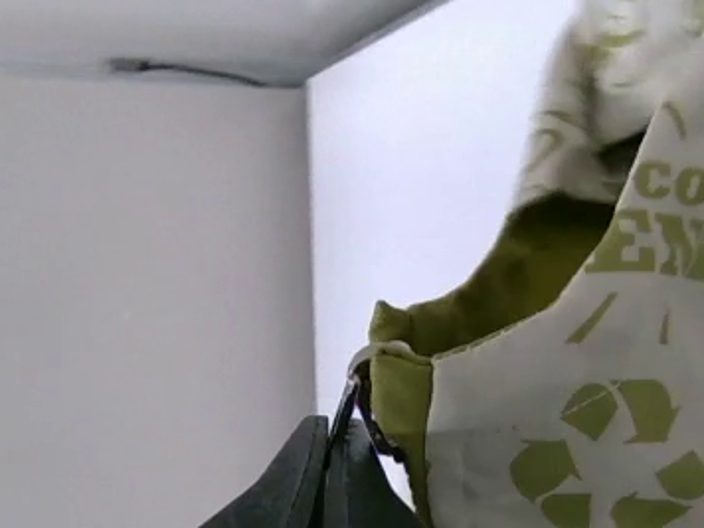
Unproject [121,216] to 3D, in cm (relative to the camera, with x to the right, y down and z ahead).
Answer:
(-21.4, -4.3, 73.0)

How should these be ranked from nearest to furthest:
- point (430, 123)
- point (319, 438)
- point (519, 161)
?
point (319, 438)
point (519, 161)
point (430, 123)

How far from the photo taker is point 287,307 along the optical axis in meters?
0.788

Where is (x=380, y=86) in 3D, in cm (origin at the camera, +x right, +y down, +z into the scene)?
(2.1, -13.1, 58.9)

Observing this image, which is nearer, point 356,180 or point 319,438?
point 319,438

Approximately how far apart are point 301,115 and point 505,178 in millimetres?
392

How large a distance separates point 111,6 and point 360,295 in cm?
28.2

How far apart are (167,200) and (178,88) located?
106 mm

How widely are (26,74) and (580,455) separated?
0.674 m

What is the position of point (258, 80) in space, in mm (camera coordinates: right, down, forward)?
(-91, -178, 775)

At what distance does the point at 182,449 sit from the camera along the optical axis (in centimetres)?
75.2

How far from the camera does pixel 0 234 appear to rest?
69.3 centimetres

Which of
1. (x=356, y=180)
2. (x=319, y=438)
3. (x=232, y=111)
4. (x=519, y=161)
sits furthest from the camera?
(x=232, y=111)

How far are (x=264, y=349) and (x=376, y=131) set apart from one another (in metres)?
0.281

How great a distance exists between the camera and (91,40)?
65.4 centimetres

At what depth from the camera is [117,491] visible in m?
0.730

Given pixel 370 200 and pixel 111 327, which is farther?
pixel 111 327

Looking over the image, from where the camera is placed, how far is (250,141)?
773 millimetres

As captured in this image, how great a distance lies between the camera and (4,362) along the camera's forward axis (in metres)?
0.694

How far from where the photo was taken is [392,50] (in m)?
0.569

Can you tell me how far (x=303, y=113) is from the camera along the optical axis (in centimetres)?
79.2

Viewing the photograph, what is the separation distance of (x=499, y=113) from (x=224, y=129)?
38.4 cm

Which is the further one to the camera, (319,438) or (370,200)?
(370,200)
